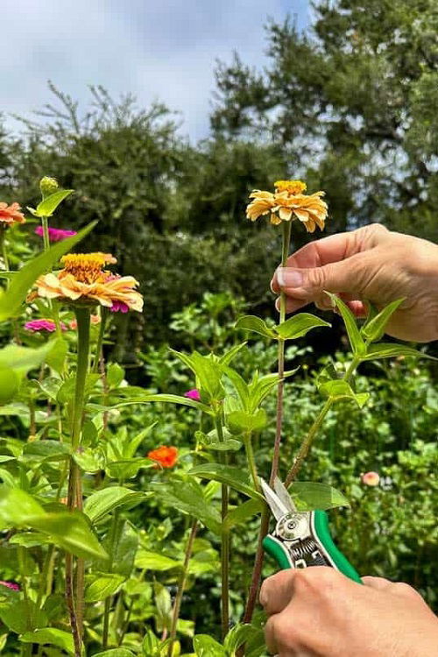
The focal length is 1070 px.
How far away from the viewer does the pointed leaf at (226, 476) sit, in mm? 810 millimetres
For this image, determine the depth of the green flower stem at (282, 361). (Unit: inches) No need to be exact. 34 inches
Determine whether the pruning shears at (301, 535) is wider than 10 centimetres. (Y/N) N
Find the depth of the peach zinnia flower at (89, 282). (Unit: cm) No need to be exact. 77 centimetres
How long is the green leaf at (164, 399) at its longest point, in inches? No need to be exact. 3 inches
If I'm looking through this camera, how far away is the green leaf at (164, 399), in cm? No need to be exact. 81 centimetres
